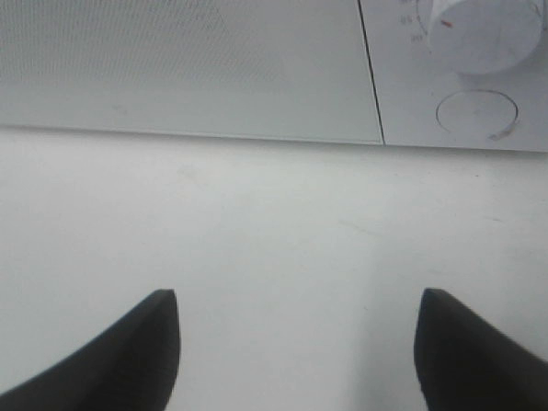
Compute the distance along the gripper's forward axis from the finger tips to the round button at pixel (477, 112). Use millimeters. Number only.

117

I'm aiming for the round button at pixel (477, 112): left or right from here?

right

